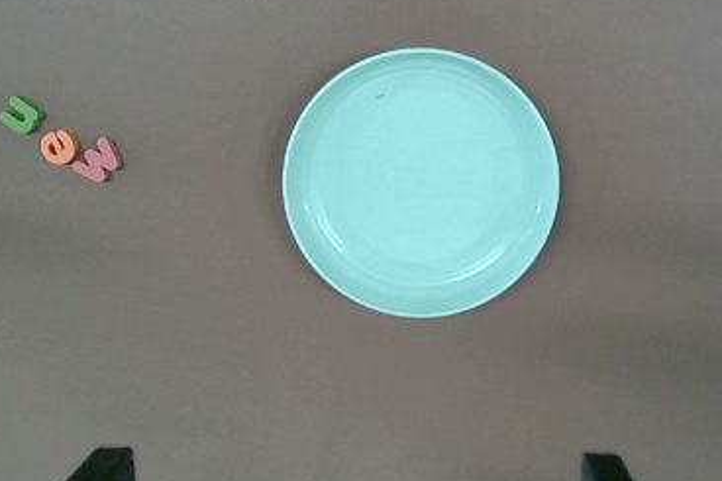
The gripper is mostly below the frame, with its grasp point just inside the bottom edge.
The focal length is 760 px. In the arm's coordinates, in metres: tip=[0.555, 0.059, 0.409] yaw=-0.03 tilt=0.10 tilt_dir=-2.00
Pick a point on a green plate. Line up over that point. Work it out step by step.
Green plate: at (420, 181)
Where the gripper would land: (415, 162)
Error right in the image ≈ 0.003 m
Error up in the image ≈ -0.015 m
Image right, in the arm's axes = (cos(yaw), sin(yaw)) = (cos(-0.03), sin(-0.03)) = (1.000, -0.030)
Image up, in the arm's axes = (-sin(yaw), cos(yaw)) = (0.030, 1.000)
Move = error right * image right + error up * image up = 0.003 * (1.000, -0.030) + (-0.015) * (0.030, 1.000) = (0.003, -0.015) m
Goal = tip + move = (0.555, 0.059) + (0.003, -0.015) = (0.558, 0.044) m
Distance to move = sqrt(0.003^2 + (-0.015)^2) = 0.015 m
Lined up to begin with (within 0.02 m)? 0.015 < 0.02, so yes
